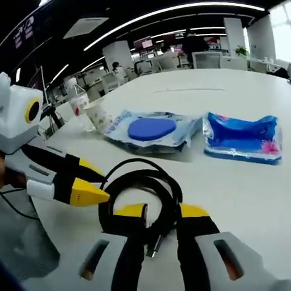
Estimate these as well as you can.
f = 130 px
Measured from the camera, pixel (x=67, y=122) is 60.7 cm away.
Seen from the camera, pixel (x=110, y=167) lies at a depth of 21.8 cm.
Along the camera's viewing axis, pixel (x=245, y=239) is 7.0 cm out.
The distance between the lens and pixel (x=214, y=205) is 11.5 cm.
In this image, the depth of pixel (x=119, y=110) is roughly 44.3 cm.
Out of pixel (x=176, y=243) and pixel (x=109, y=53), the one further from the camera is pixel (x=109, y=53).
In the real scene, pixel (x=109, y=53) and pixel (x=214, y=205) are separated by 631.6 cm, point to point.
Pixel (x=67, y=122) lies at a distance from pixel (x=110, y=167) of about 56.3 cm.
